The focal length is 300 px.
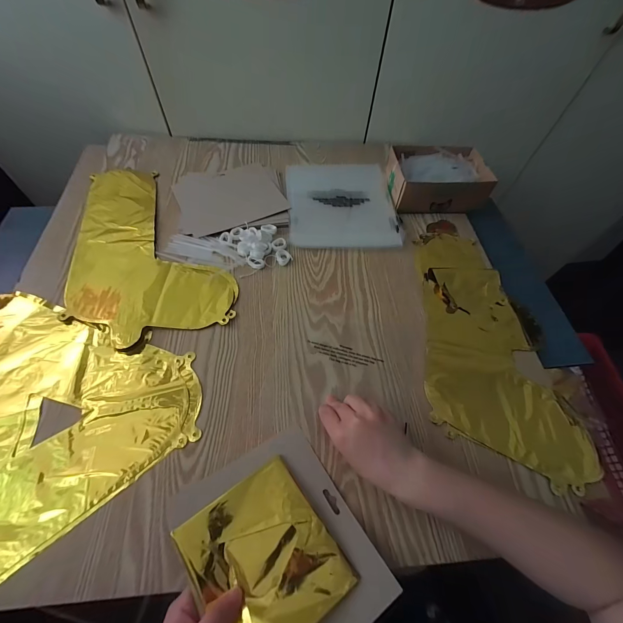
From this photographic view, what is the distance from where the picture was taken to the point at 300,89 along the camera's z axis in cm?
66.6

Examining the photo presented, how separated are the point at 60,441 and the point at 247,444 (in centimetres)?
22.5

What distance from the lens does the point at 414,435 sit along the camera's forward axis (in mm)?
389

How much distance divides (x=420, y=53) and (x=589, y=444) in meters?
1.004

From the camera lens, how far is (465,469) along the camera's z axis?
0.374 meters

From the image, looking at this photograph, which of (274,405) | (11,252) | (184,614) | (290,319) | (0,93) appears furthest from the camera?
(0,93)

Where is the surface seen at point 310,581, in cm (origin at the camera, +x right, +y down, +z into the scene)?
(-0.1, 25.4, 28.2)

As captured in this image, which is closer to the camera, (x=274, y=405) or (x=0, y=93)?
(x=274, y=405)

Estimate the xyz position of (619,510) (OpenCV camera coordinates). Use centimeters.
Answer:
(75.4, 48.6, 73.3)

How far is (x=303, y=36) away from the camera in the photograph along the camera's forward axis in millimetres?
604

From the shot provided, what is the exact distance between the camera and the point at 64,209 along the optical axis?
55.8 cm

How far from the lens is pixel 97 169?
627mm

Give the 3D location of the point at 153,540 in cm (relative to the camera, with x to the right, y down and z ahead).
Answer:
(-16.8, 24.3, 31.7)

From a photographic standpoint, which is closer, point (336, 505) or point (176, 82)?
point (336, 505)

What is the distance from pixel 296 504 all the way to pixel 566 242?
137.1 cm

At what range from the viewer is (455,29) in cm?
77.4

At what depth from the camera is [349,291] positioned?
0.506 meters

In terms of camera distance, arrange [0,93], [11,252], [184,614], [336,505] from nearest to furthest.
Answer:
[184,614]
[336,505]
[11,252]
[0,93]

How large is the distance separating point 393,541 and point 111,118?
182.5 cm

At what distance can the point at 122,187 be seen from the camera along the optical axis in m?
0.604

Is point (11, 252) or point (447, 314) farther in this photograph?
point (11, 252)

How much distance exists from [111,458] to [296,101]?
0.755 metres

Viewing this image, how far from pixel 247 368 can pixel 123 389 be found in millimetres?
161
